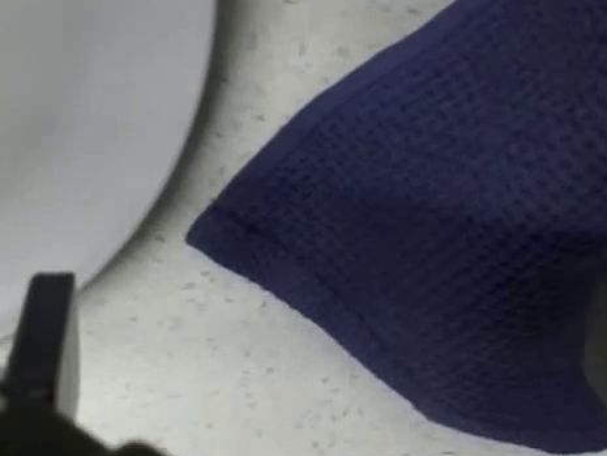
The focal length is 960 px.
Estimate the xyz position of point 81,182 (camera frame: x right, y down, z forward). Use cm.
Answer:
(-6.4, -1.3, 26.9)

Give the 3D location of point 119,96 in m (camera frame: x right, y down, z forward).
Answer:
(-0.050, -0.036, 0.256)

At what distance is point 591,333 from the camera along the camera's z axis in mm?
171

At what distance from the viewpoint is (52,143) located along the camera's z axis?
0.263 meters

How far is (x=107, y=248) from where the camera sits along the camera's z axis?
0.280m

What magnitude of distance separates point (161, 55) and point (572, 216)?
11.7cm

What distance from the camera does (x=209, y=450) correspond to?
34.0 cm

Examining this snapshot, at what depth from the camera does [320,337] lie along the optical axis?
0.317m

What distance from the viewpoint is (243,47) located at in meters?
0.258

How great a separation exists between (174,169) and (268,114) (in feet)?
0.101

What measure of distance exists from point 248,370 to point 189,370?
0.064 ft

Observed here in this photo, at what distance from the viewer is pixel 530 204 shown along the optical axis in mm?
184

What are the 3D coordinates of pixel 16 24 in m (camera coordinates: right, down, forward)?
(-0.076, -0.054, 0.244)

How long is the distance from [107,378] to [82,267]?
0.052 m

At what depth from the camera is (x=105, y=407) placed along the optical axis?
0.324m

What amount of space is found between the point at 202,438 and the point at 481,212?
17.9 centimetres

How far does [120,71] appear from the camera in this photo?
0.252m

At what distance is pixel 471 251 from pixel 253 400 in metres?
0.153
